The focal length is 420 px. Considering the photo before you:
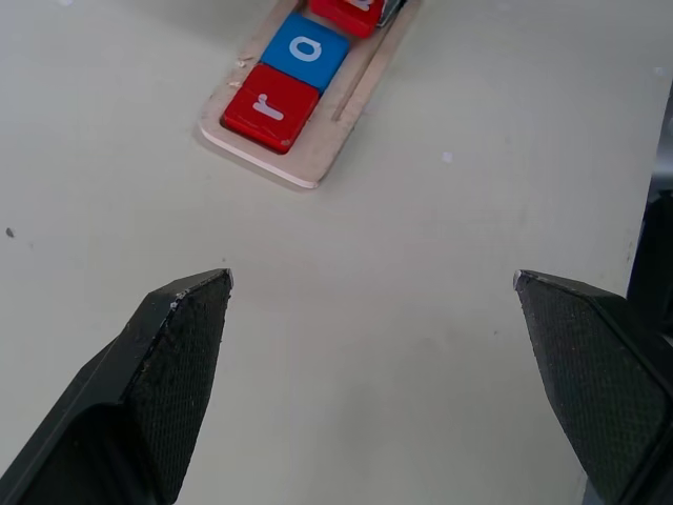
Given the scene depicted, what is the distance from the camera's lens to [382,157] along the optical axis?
17.8cm

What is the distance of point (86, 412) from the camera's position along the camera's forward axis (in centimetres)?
5.4

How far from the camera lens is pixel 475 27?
0.20 meters

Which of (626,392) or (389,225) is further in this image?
(389,225)

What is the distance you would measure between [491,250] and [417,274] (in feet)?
0.11

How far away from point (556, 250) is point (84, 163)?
0.637 feet

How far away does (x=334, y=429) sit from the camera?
146 millimetres

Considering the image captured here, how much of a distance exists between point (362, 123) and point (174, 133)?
0.257 ft

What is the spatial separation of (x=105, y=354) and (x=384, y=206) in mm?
127

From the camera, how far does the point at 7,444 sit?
0.13m

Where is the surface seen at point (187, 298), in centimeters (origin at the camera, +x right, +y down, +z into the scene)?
(-2.7, 0.8, 7.5)

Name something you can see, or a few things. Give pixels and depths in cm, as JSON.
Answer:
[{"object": "tray", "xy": [347, 100], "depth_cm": 18.0}]

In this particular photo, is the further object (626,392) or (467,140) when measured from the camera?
(467,140)

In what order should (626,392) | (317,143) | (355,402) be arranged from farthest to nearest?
1. (317,143)
2. (355,402)
3. (626,392)

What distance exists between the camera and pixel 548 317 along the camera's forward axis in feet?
0.29

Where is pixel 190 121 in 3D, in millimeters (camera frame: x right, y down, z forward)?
(-60, -54, 169)

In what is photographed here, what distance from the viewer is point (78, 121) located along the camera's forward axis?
0.16 metres

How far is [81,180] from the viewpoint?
15.8cm
